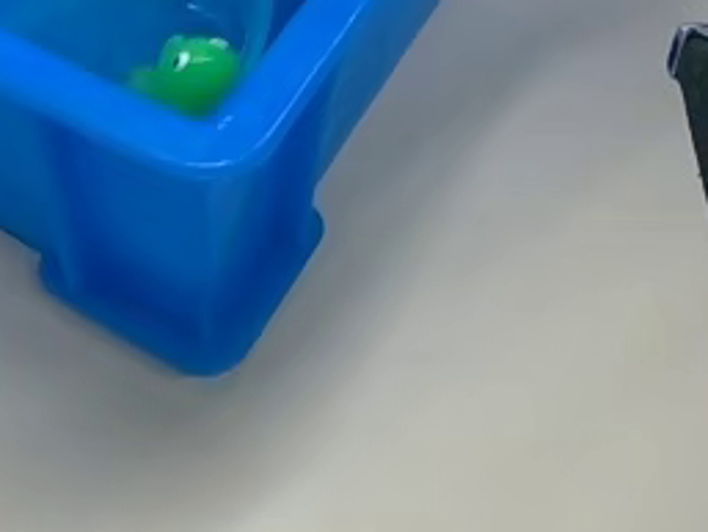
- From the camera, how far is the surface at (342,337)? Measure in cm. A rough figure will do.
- 22 cm
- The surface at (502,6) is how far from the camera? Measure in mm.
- 262 mm
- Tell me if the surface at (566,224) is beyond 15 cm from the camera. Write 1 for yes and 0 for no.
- 1
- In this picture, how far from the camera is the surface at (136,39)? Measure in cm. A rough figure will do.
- 23 cm
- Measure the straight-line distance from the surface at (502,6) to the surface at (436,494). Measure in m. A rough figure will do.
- 0.12 m
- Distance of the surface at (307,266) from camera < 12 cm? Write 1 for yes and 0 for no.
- 0
